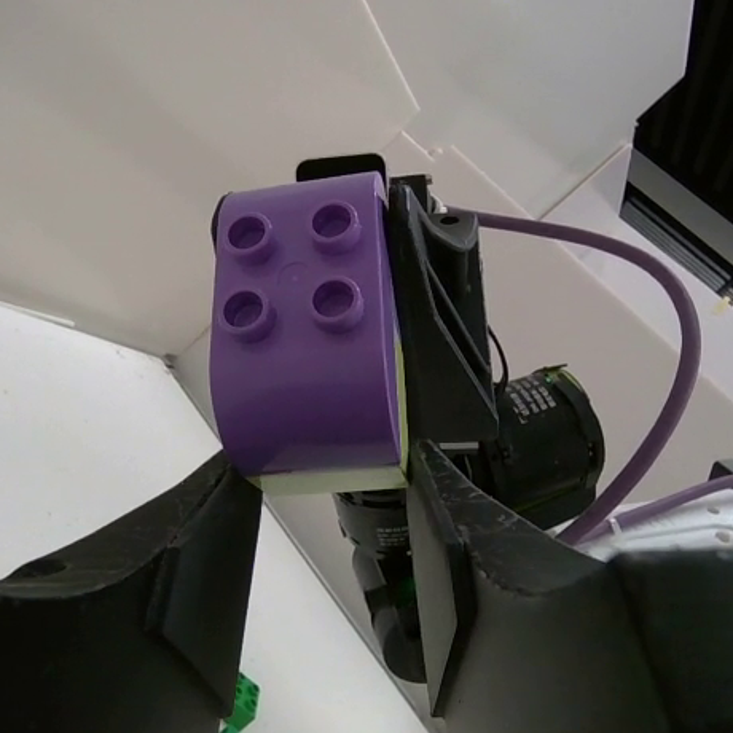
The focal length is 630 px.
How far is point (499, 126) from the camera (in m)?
1.242
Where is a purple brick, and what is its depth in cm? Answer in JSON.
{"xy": [303, 357], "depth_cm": 10.9}
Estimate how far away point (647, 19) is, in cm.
132.7
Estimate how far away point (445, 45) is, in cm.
96.1
